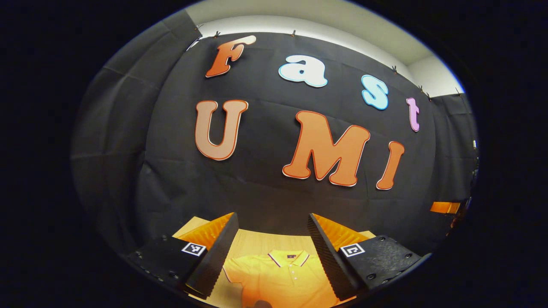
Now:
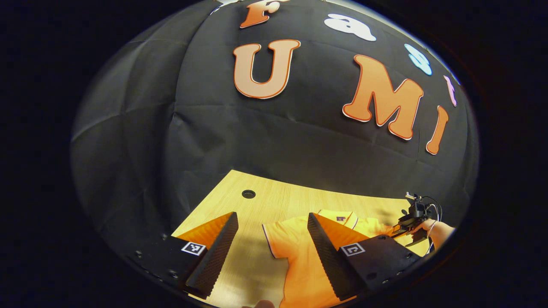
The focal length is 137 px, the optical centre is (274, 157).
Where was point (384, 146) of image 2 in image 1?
[327, 195]
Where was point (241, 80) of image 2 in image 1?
[200, 139]
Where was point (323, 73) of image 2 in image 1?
[266, 137]
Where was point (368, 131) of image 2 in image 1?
[309, 186]
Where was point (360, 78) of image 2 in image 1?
[300, 138]
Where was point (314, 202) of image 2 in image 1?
[267, 244]
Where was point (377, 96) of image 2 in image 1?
[316, 153]
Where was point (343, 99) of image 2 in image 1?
[283, 160]
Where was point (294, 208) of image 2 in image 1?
[247, 248]
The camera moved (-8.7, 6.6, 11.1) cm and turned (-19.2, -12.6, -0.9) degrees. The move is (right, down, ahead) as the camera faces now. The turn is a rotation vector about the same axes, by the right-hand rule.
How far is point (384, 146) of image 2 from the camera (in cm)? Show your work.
In image 1: (327, 195)
Lens distortion: too large to triangulate
Estimated depth ≈ 42.8 cm
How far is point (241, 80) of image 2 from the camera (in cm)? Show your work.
In image 1: (200, 139)
Lens distortion: too large to triangulate
Estimated depth ≈ 45.7 cm
